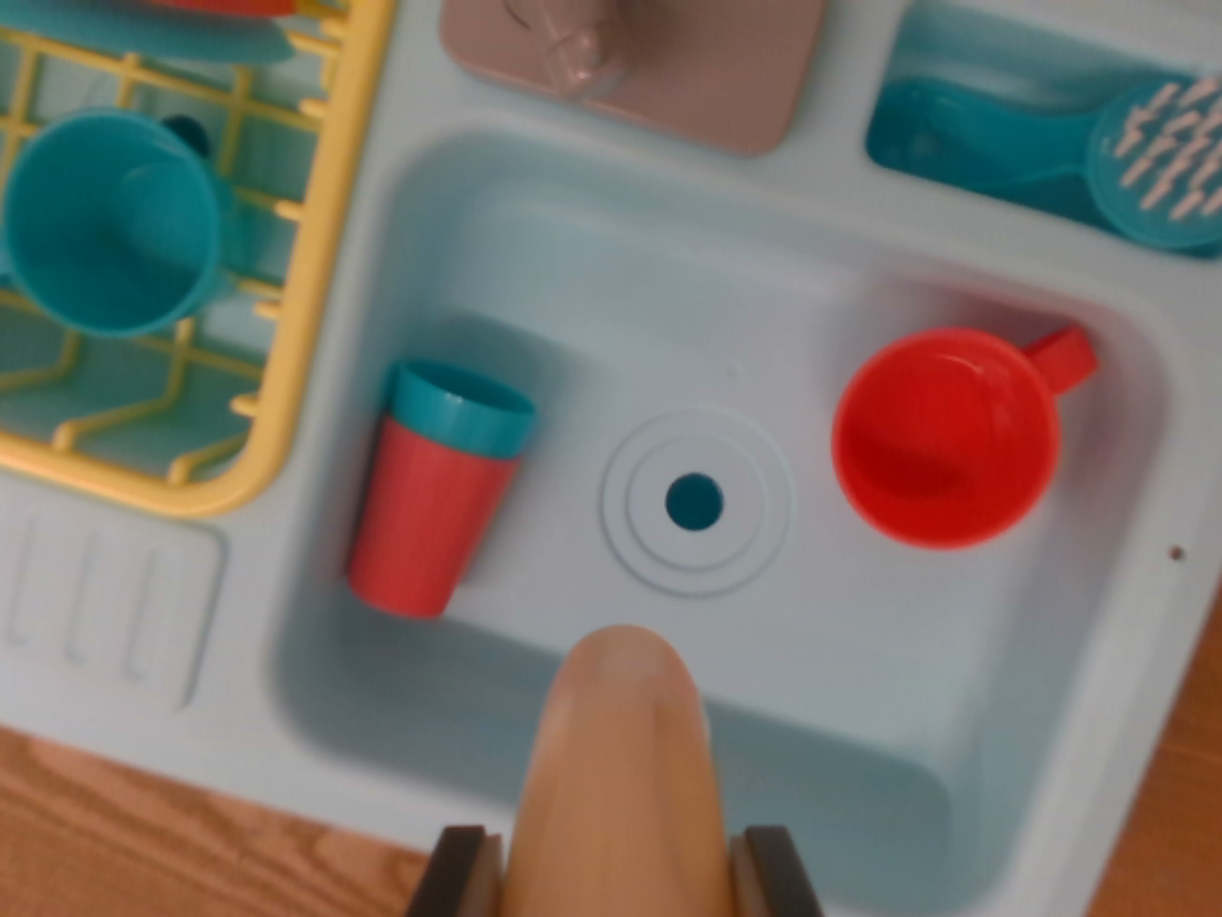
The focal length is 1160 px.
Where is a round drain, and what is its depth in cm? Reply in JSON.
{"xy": [697, 491], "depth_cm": 36.0}
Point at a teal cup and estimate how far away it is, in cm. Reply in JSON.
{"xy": [117, 243], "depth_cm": 34.6}
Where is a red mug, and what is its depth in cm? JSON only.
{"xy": [948, 425], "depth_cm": 34.5}
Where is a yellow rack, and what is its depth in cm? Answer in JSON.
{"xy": [346, 39], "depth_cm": 27.7}
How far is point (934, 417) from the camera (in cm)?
34.5
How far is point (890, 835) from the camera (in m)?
0.349
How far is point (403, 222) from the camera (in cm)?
30.4
